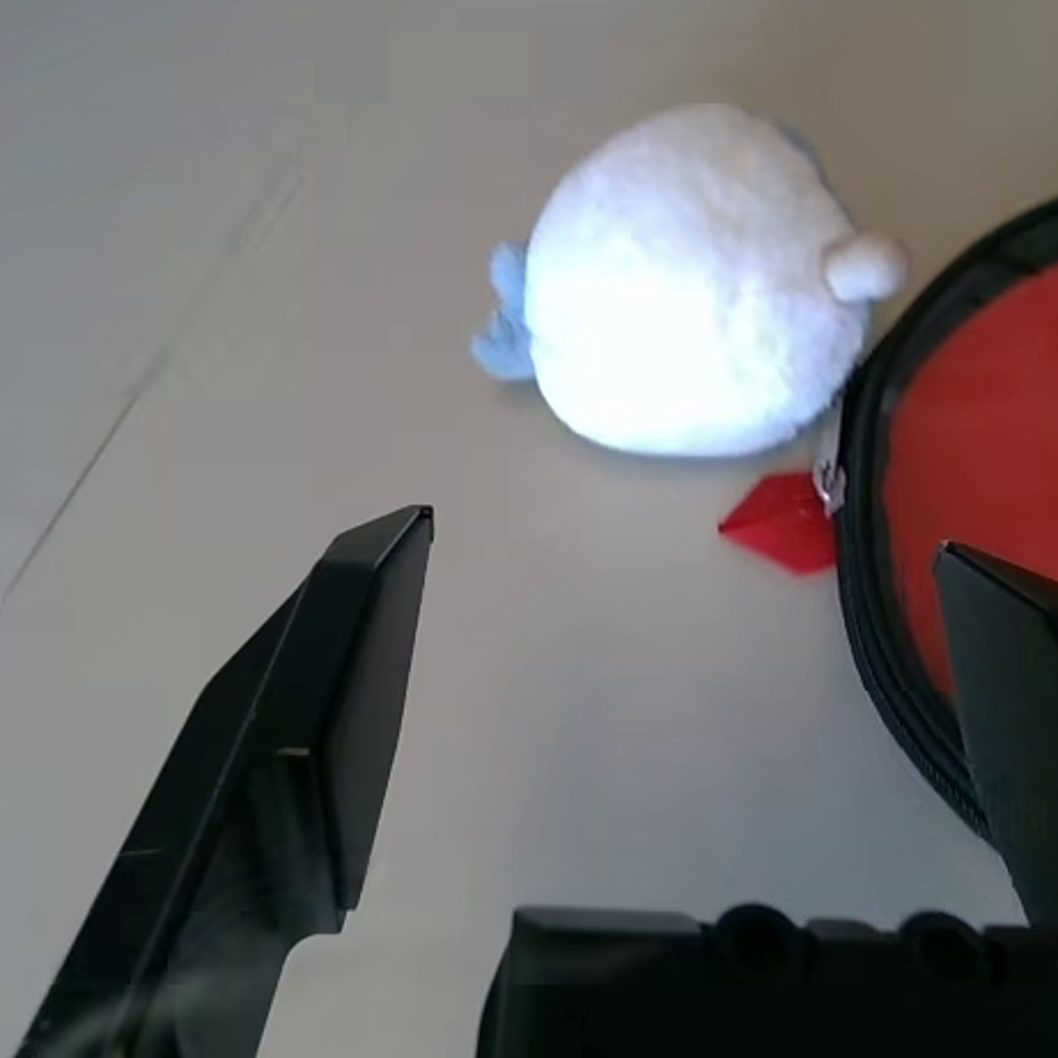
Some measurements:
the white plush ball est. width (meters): 0.085
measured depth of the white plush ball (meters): 0.207
